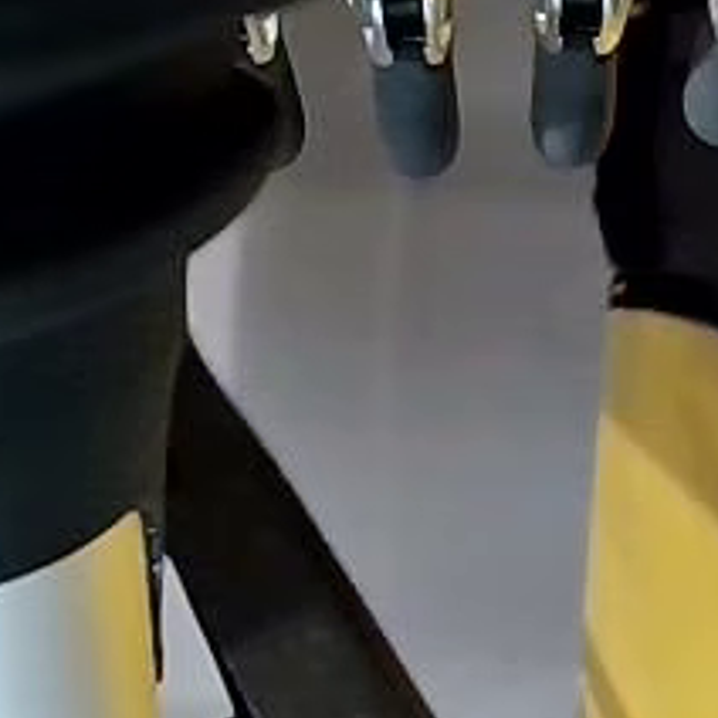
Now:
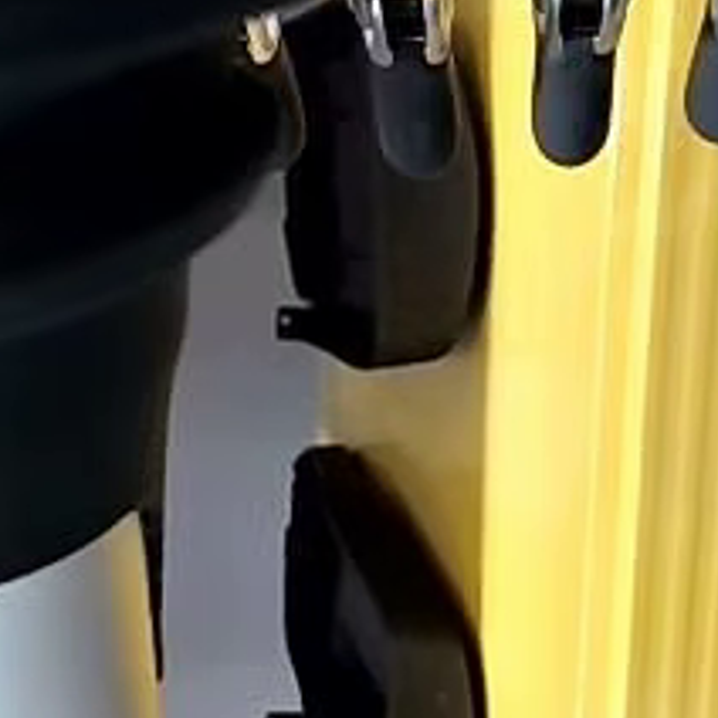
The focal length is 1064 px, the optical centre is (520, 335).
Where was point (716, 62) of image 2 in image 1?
on the gripper
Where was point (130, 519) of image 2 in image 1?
on the gripper
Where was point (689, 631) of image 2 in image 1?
out of view
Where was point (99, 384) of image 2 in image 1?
on the gripper
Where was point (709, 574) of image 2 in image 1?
out of view
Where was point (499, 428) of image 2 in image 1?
out of view
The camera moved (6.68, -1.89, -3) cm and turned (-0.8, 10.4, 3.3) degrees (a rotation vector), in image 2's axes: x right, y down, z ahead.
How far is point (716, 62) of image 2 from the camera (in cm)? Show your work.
Same point in image 1: it moves with the camera, so can't triangulate
Estimated depth ≈ 14.8 cm
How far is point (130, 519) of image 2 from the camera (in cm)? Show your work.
Same point in image 1: it moves with the camera, so can't triangulate
Estimated depth ≈ 7.6 cm
